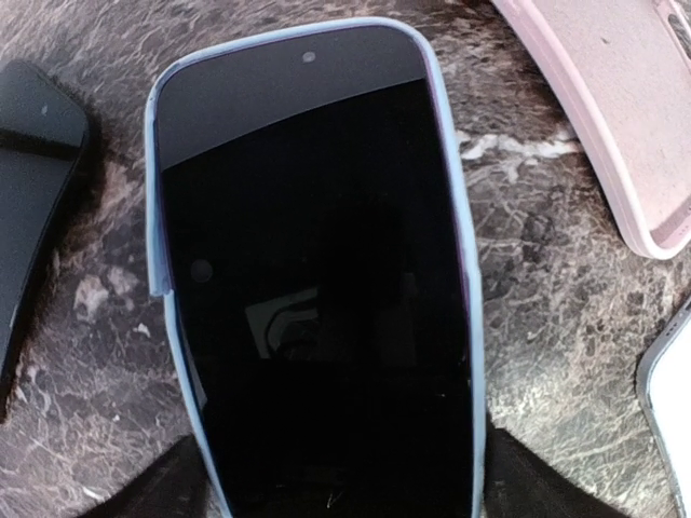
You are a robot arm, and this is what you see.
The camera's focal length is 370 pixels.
In this picture, how far from the camera is point (190, 464)?
Answer: 0.074 m
At what distance from the camera does point (591, 249) appear?
Answer: 0.090 m
How far into the scene is point (498, 109), counting from the camera?
Answer: 0.090 m
How much distance separates the camera from point (465, 80)?
Answer: 0.090 m
Are the camera and point (154, 29) separated by more than 0.22 m?
Answer: no
Can you measure point (190, 464) to point (498, 109)?
Answer: 0.121 m
distance from camera to point (626, 305)?
Answer: 0.090 m
Need depth of point (407, 166) from the camera.
Answer: 0.087 m
